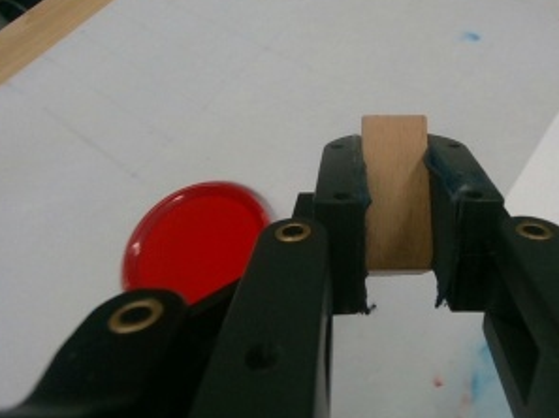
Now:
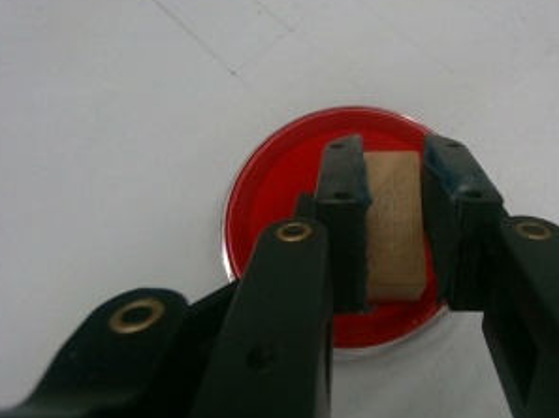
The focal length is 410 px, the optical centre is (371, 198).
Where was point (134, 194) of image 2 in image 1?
[71, 265]
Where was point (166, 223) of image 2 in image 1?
[92, 278]
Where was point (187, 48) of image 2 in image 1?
[103, 163]
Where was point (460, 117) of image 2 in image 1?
[277, 176]
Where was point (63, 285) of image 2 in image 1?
[25, 331]
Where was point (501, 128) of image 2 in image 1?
[303, 178]
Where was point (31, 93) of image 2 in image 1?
[0, 212]
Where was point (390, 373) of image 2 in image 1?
hidden
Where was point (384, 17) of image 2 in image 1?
[230, 119]
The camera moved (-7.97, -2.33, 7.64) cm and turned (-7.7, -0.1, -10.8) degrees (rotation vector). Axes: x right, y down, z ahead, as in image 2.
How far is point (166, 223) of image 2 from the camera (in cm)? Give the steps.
Match in image 1: (92, 278)
Lens distortion: small
Corrected for the turn = (92, 278) rotated by (7.7, 0.1, 10.8) degrees = (91, 169)
Shift in x = 91 − 166 = -75 px
Pixels from centre = 91 − 371 = -280 px
Depth = (focal length × move right − pixels from centre × move ahead) ÷ shift = (410 × (-7.97) − (-280) × 7.64) ÷ (-75) = (-3267.7 − (-2139.2)) ÷ (-75) = -1128.5 ÷ (-75) = 15.0 cm
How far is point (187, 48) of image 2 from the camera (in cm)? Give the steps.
Match in image 1: (103, 163)
Lens distortion: small
Corrected for the turn = (103, 163) rotated by (7.7, 0.1, 10.8) degrees = (113, 55)
Shift in x = 113 − 187 = -74 px
Pixels from centre = 113 − 371 = -258 px
Depth = (focal length × move right − pixels from centre × move ahead) ÷ shift = (410 × (-7.97) − (-258) × 7.64) ÷ (-74) = (-3267.7 − (-1971.12)) ÷ (-74) = -1296.58 ÷ (-74) = 17.5 cm
